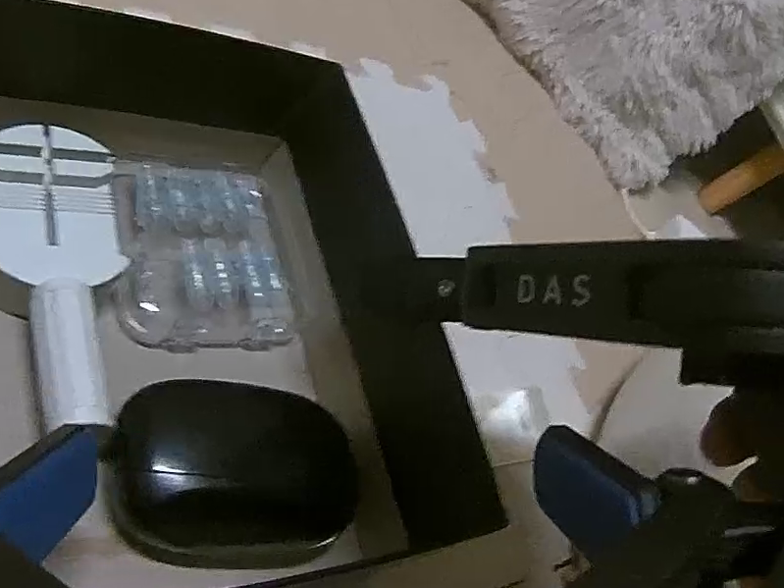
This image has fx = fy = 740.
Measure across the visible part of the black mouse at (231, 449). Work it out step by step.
Actual size ≈ 5.6 cm
Endpoints: (230, 567), (233, 382)
Size in the image = √((233 − 230)² + (567 − 382)²) = 185 px
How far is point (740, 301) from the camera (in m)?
0.114
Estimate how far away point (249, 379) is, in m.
0.255
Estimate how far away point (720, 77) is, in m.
0.484
